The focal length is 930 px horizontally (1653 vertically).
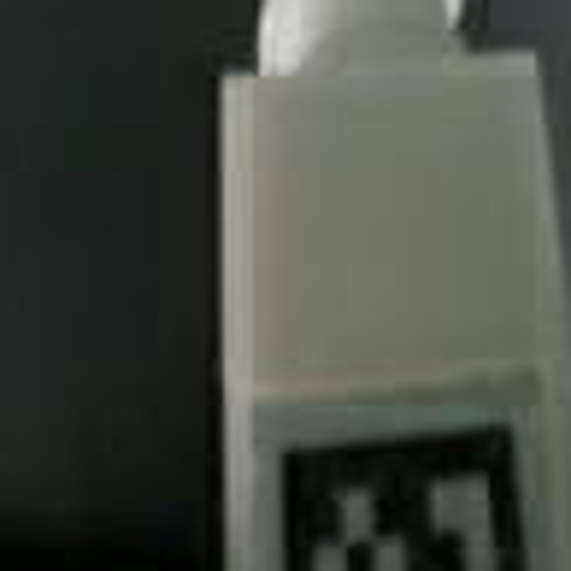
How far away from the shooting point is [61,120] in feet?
1.056

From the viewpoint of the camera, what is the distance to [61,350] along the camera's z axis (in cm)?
38.2

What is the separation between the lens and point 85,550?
458 millimetres

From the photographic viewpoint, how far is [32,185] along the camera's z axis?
33.7 cm

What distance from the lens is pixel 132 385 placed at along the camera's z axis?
1.293ft

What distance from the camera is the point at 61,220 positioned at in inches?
13.62

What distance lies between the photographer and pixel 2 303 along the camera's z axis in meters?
0.368

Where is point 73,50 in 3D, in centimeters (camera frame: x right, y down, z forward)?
(-6.8, -4.3, 30.7)

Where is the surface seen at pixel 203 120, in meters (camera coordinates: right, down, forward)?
(-0.028, -0.032, 0.322)

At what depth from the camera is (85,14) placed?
0.984ft

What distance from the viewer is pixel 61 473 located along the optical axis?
1.391 feet

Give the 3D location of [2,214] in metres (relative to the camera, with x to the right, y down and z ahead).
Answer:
(-0.101, -0.014, 0.344)
